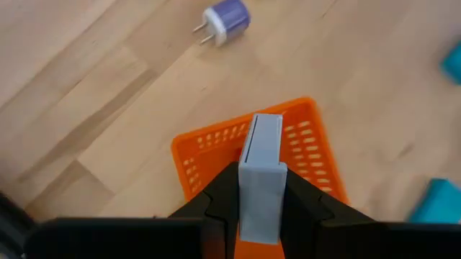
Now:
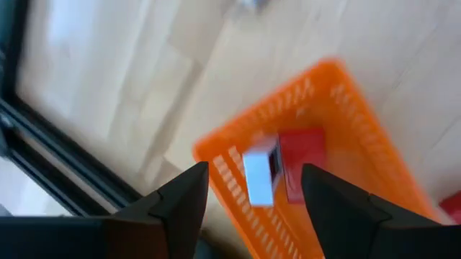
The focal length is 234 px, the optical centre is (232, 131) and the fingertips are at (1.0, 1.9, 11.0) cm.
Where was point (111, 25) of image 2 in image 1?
out of view
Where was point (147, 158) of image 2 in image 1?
[50, 155]
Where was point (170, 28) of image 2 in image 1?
[133, 30]
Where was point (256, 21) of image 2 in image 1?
[216, 56]
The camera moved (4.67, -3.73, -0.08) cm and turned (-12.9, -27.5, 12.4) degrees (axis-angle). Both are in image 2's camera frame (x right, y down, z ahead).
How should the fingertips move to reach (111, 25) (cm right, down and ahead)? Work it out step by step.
In image 1: out of view, so can't triangulate
Depth ≈ 24.1 cm
Right of the camera ≈ -12.7 cm
Down from the camera ≈ -11.1 cm
From the fingertips = (right, down, depth) − fingertips = (-12.7, -11.1, 24.1) − (1.0, 1.9, 11.0) = (-13.7, -13.0, 13.1) cm
Between the fingers? no
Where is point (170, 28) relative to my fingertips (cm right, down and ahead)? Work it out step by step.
In image 1: (133, 30)
Lens distortion: small
Corrected for the turn = (133, 30) rotated by (12.9, 27.5, -12.4) degrees = (221, -12)
Parallax in x = 221 − 170 = 51 px
Pixels from centre = 221 − 232 = -11 px
Depth = (focal length × move right − pixels from centre × move ahead) / parallax = (234 × 4.67 − (-11) × (-0.08)) / 51 = (1092.78 − 0.88) / 51 = 1091.9 / 51 = 21.4 cm
Right of the camera = (x − centre x) × depth / focal length = (170 − 232) × 21.4 / 234 = -5.7 cm
Down from the camera = (y − centre y) × depth / focal length = (28 − 131) × 21.4 / 234 = -9.4 cm
From the fingertips = (right, down, depth) − fingertips = (-5.7, -9.4, 21.4) − (1.0, 1.9, 11.0) = (-6.7, -11.3, 10.4) cm
Between the fingers? no
